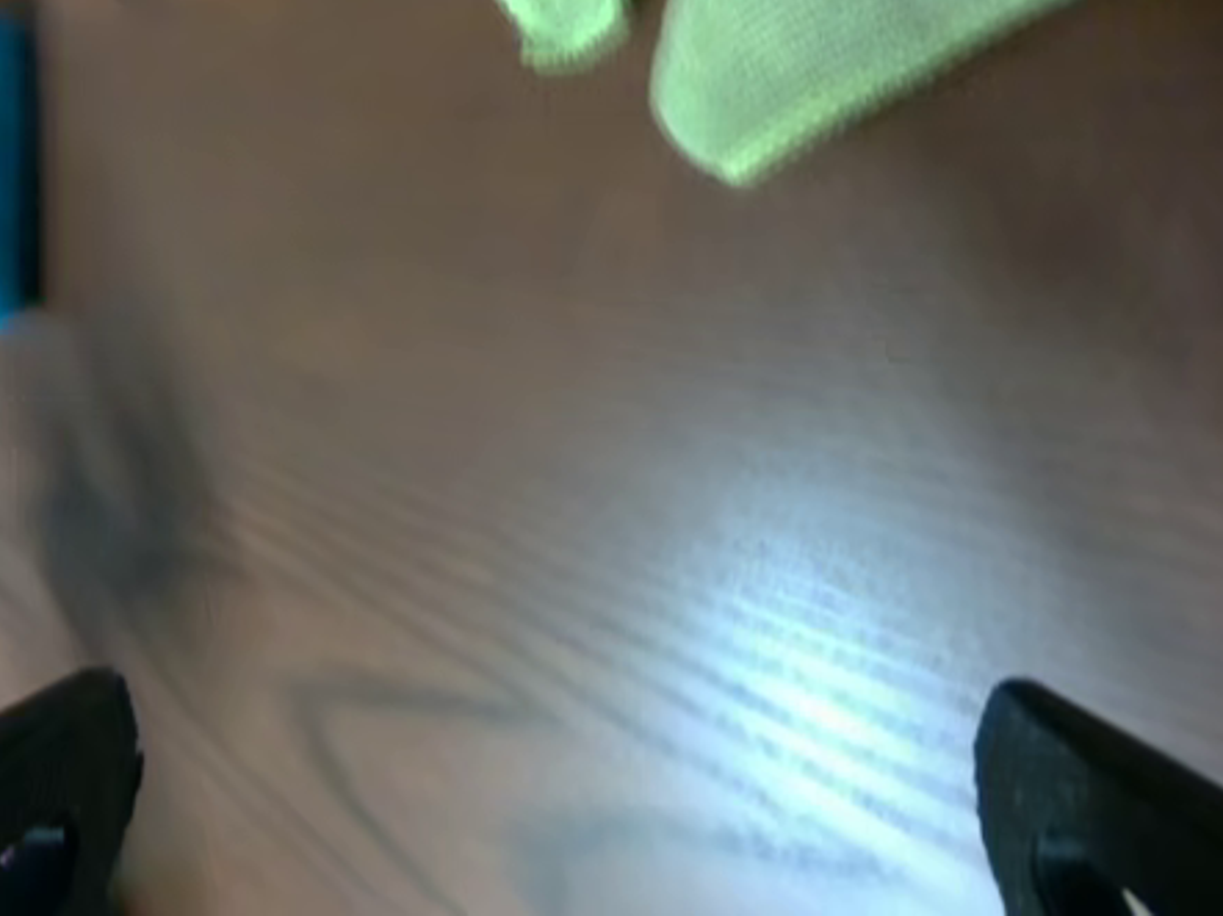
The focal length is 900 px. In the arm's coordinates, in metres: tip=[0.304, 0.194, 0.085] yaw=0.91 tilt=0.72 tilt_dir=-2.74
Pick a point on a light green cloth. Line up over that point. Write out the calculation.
Light green cloth: pixel (823, 6)
Going straight down, the gripper lands at: (857, 556)
Offset right in the image ≈ -0.007 m
Offset up in the image ≈ 0.100 m
Image right, in the arm's axes = (cos(yaw), sin(yaw)) = (cos(0.91), sin(0.91)) = (0.614, 0.790)
Image up, in the arm's axes = (-sin(yaw), cos(yaw)) = (-0.790, 0.614)
Move = offset right · image right + offset up · image up = -0.007 · (0.614, 0.790) + 0.100 · (-0.790, 0.614) = (-0.083, 0.056) m
New position = tip + move = (0.304, 0.194) + (-0.083, 0.056) = (0.221, 0.250) m
Length of the move = √((-0.083)² + 0.056²) = 0.100 m
Lined up to begin with (within 0.02 m)? 0.100 ≥ 0.02, so no
